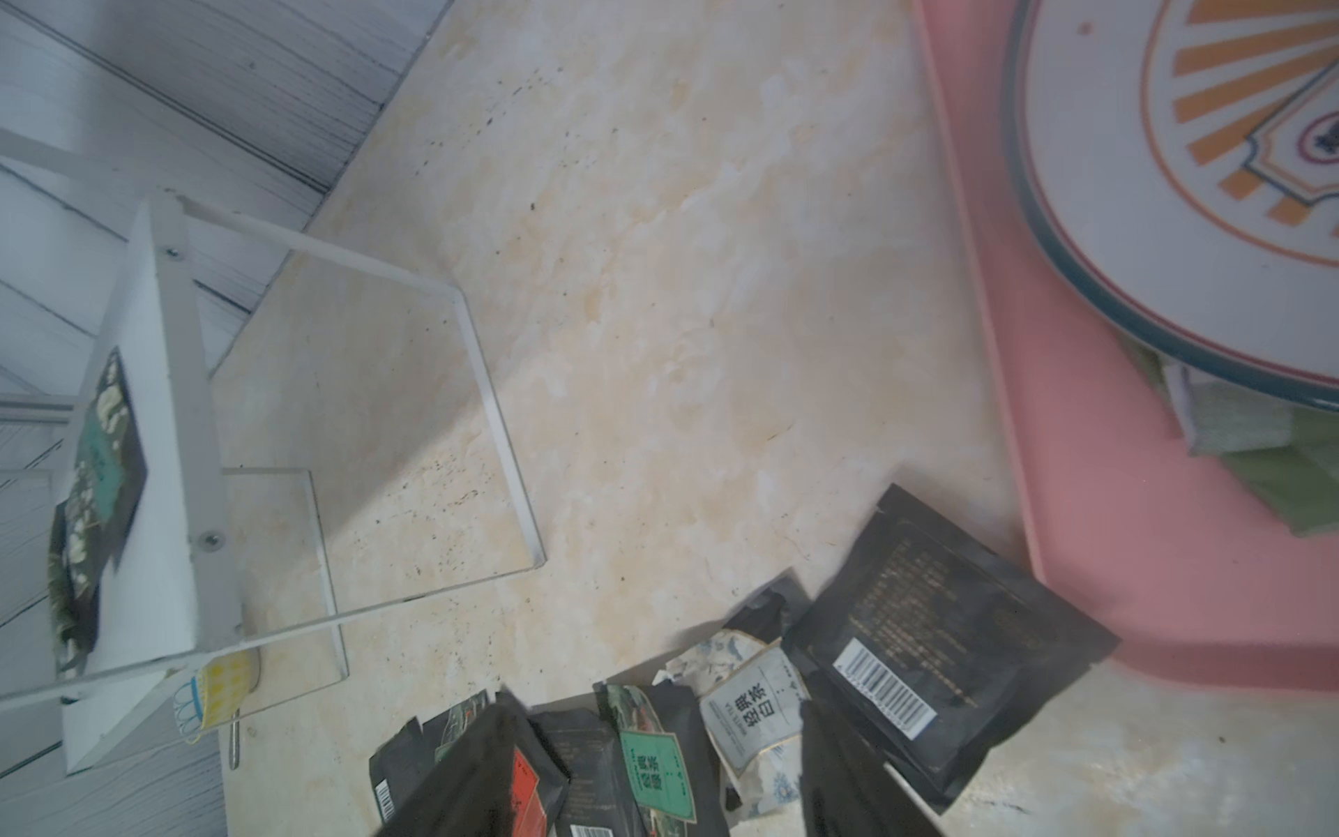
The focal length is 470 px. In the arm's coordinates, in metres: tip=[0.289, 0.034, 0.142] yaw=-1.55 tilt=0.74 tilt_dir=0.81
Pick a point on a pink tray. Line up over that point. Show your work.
Pink tray: pixel (1088, 543)
Spot straight below the gripper: (822, 584)
Offset right in the picture ≈ 0.085 m
Offset up in the picture ≈ 0.023 m
Picture right, in the arm's axes = (cos(yaw), sin(yaw)) = (cos(-1.55), sin(-1.55)) = (0.021, -1.000)
Picture up, in the arm's axes = (-sin(yaw), cos(yaw)) = (1.000, 0.021)
Move = offset right × picture right + offset up × picture up = 0.085 × (0.021, -1.000) + 0.023 × (1.000, 0.021) = (0.025, -0.085) m
Target = tip + move = (0.289, 0.034) + (0.025, -0.085) = (0.314, -0.051) m
Length of the move = √(0.025² + (-0.085)²) = 0.089 m
Lined up already (within 0.02 m)? 0.089 ≥ 0.02, so no
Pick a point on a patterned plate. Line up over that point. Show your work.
Patterned plate: pixel (1159, 181)
Spot straight below the gripper: (822, 584)
Offset right in the picture ≈ 0.100 m
Offset up in the picture ≈ 0.123 m
Picture right, in the arm's axes = (cos(yaw), sin(yaw)) = (cos(-1.55), sin(-1.55)) = (0.021, -1.000)
Picture up, in the arm's axes = (-sin(yaw), cos(yaw)) = (1.000, 0.021)
Move = offset right × picture right + offset up × picture up = 0.100 × (0.021, -1.000) + 0.123 × (1.000, 0.021) = (0.125, -0.097) m
Target = tip + move = (0.289, 0.034) + (0.125, -0.097) = (0.414, -0.063) m
Length of the move = √(0.125² + (-0.097)²) = 0.158 m
Lined up already (within 0.02 m)? 0.158 ≥ 0.02, so no
